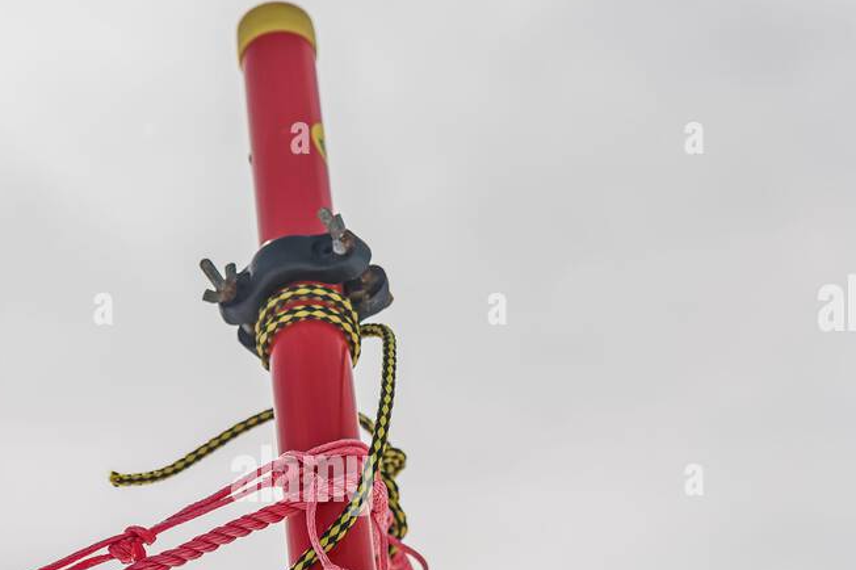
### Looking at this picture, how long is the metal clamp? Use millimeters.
around 73 millimetres

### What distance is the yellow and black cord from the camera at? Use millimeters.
The yellow and black cord sits about 738 millimetres away.

